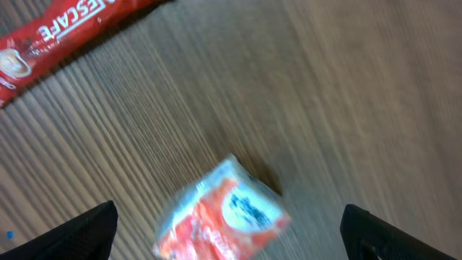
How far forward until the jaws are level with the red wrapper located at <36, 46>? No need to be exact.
7 cm
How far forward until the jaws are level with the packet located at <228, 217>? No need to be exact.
3 cm
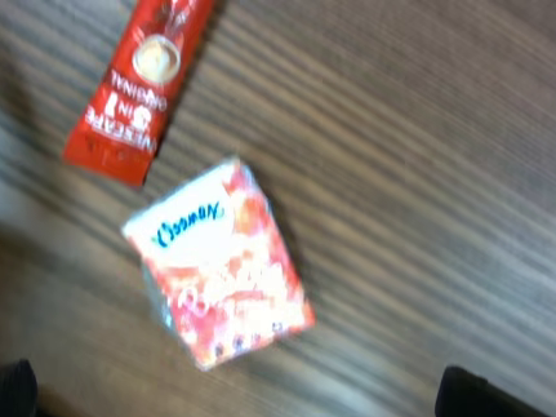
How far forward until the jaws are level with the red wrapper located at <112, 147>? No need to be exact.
10 cm
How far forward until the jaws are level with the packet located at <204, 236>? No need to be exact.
7 cm
